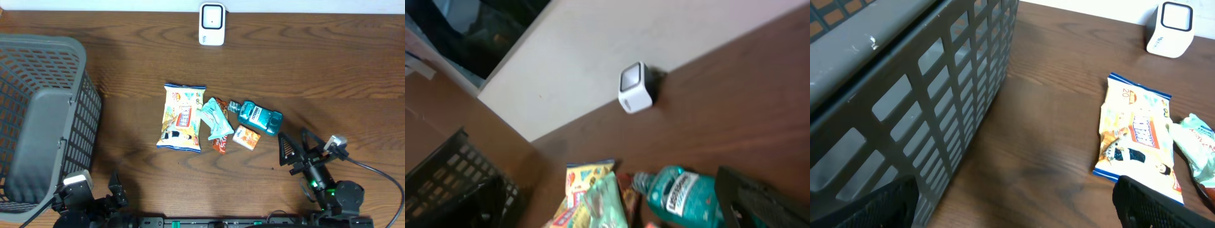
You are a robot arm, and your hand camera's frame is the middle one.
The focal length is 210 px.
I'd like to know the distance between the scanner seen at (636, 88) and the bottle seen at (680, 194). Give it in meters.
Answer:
About 0.307 m
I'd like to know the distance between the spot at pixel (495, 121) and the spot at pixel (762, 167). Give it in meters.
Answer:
About 1.089 m
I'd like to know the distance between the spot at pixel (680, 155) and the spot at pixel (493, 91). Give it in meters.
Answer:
About 0.891 m
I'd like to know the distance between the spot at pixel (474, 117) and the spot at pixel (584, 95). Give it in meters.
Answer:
About 0.585 m
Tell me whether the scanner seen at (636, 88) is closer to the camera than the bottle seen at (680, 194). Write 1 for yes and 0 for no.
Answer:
0
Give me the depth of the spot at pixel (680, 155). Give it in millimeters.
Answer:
About 347 mm
